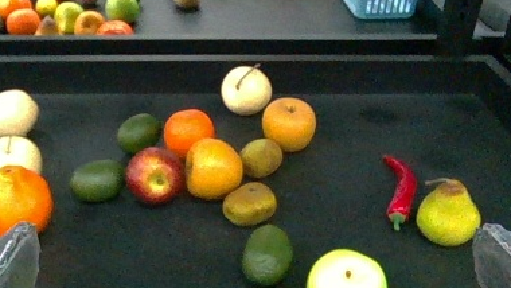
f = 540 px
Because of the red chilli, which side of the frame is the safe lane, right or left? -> left
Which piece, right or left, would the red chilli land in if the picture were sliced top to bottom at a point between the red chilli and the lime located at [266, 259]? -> right
